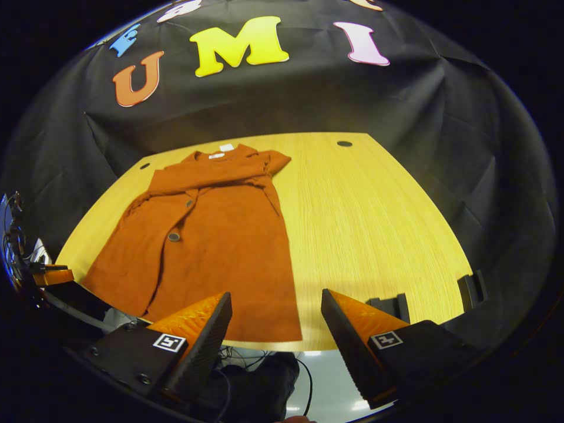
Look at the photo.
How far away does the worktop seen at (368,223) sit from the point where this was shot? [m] 0.314 m
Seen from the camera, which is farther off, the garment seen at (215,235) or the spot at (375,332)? the garment seen at (215,235)
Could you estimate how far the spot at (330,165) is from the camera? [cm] 49.9 cm
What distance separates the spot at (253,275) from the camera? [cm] 25.2 cm
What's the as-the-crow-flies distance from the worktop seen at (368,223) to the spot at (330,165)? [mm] 251 mm
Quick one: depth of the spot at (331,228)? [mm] 316 mm
